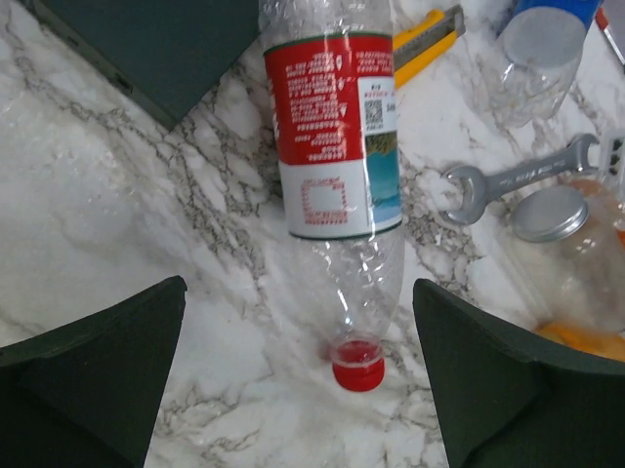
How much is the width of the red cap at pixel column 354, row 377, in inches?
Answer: About 1.2 inches.
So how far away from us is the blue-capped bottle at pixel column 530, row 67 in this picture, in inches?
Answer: About 11.1 inches.
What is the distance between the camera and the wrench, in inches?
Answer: About 12.0 inches.
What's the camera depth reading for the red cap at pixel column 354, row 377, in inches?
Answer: About 8.9 inches.
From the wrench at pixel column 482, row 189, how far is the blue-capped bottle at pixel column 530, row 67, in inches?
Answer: About 3.7 inches.
